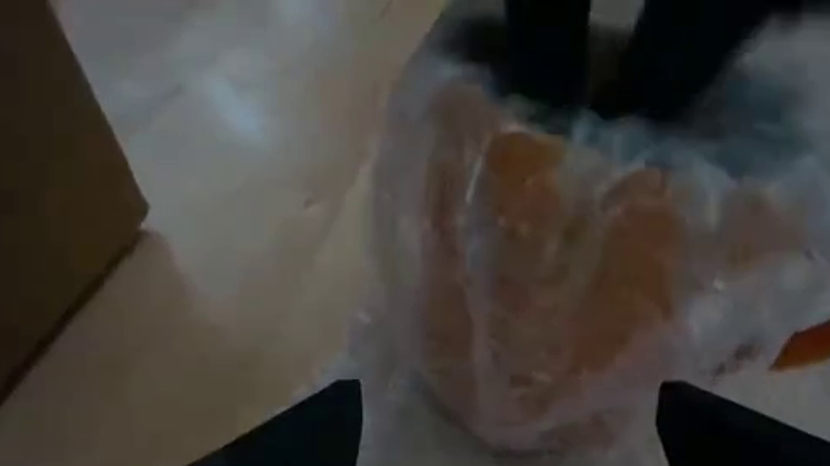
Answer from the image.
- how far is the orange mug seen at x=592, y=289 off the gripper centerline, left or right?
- right by 1.9 centimeters
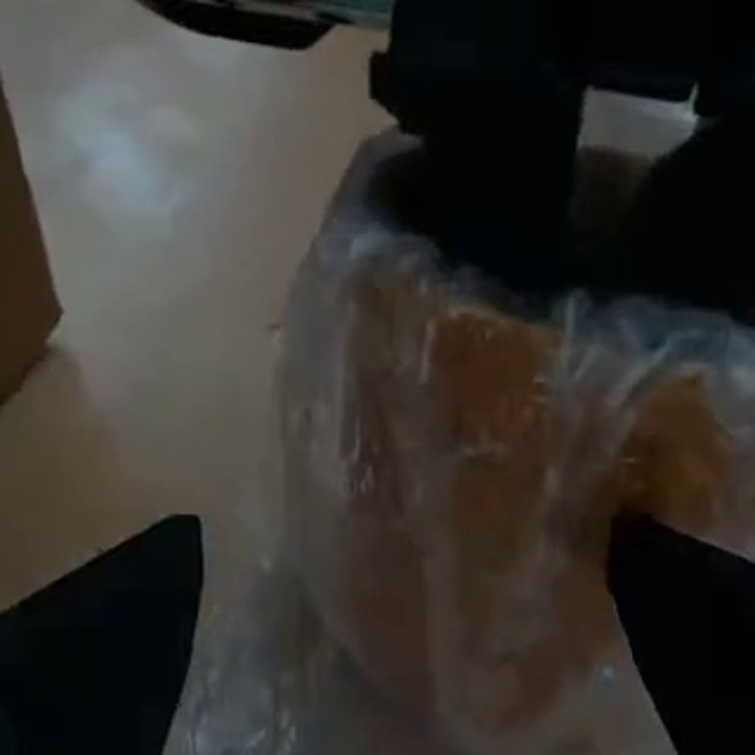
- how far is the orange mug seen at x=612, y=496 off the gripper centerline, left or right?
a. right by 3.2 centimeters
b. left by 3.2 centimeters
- a. right by 3.2 centimeters
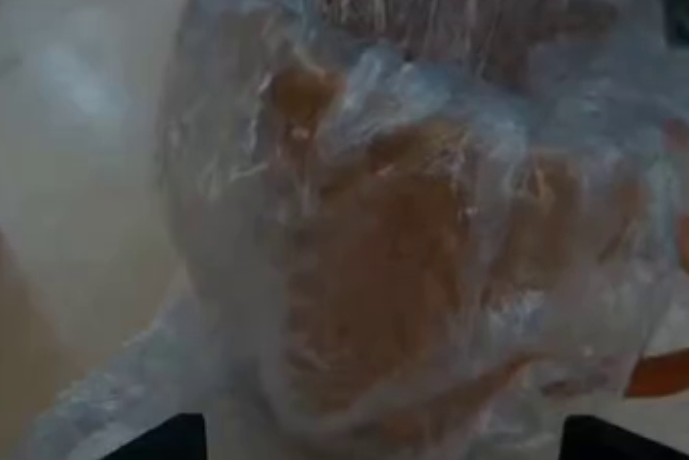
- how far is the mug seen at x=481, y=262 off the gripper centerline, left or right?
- right by 1.8 centimeters
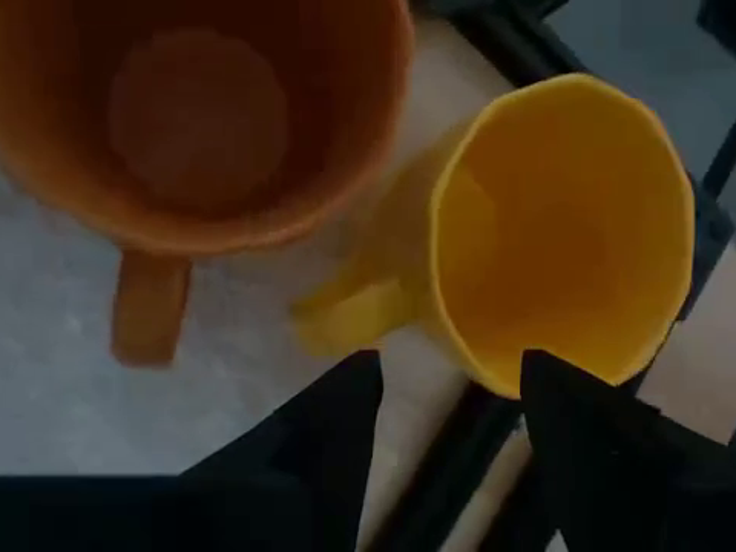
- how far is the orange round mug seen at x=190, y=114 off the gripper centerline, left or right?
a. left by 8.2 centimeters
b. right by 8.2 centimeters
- a. left by 8.2 centimeters
